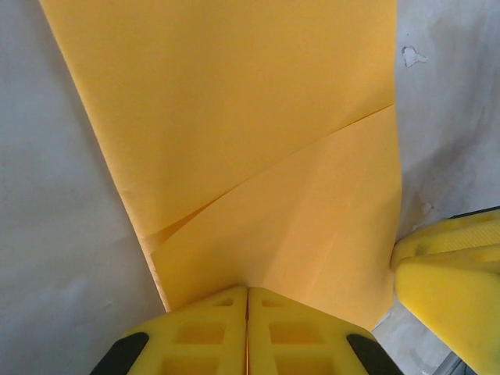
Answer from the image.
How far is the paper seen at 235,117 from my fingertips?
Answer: approx. 55 mm
